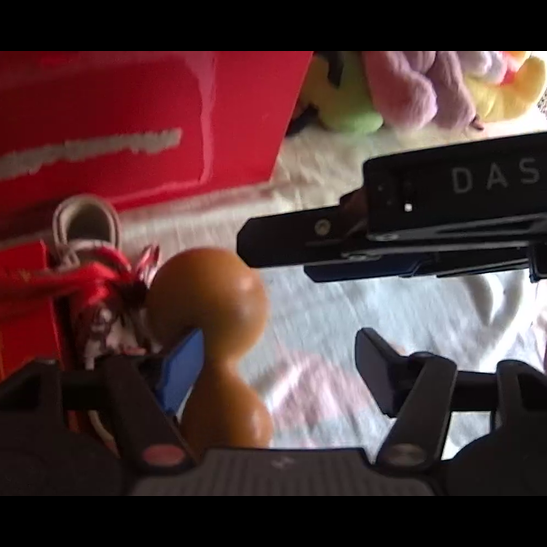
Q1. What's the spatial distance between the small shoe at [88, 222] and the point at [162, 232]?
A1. 1.9 inches.

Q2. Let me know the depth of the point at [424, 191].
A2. 3.3 inches.

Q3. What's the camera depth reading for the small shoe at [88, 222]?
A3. 8.0 inches.

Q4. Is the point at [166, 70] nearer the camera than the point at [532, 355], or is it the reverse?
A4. The point at [166, 70].

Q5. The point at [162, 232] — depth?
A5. 9.3 inches.

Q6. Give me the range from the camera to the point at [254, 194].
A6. 10.4 inches.

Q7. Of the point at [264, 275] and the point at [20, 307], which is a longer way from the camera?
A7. The point at [264, 275].

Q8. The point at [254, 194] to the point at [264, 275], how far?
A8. 2.3 inches.

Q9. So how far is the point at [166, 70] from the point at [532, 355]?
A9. 11.4 inches.

